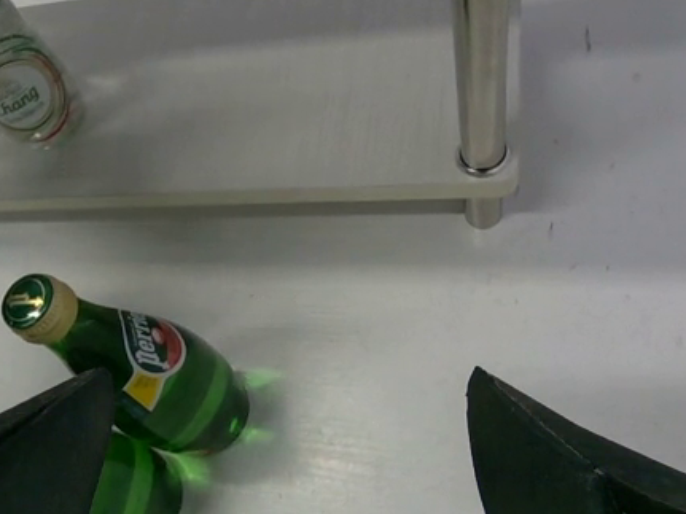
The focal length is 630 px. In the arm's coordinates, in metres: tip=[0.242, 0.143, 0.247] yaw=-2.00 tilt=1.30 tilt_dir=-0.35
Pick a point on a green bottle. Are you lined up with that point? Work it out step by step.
Green bottle: at (180, 401)
Going straight down, the gripper lands at: (420, 503)
Error right in the picture ≈ -0.110 m
Error up in the picture ≈ 0.043 m
Picture right, in the arm's axes = (cos(yaw), sin(yaw)) = (cos(-2.00), sin(-2.00)) = (-0.416, -0.909)
Picture up, in the arm's axes = (-sin(yaw), cos(yaw)) = (0.909, -0.416)
Move = error right × picture right + error up × picture up = -0.110 × (-0.416, -0.909) + 0.043 × (0.909, -0.416) = (0.085, 0.082) m
New position = tip + move = (0.242, 0.143) + (0.085, 0.082) = (0.327, 0.225) m
Distance to move = √(0.085² + 0.082²) = 0.118 m
Lined up (within 0.02 m)? 0.118 ≥ 0.02, so no
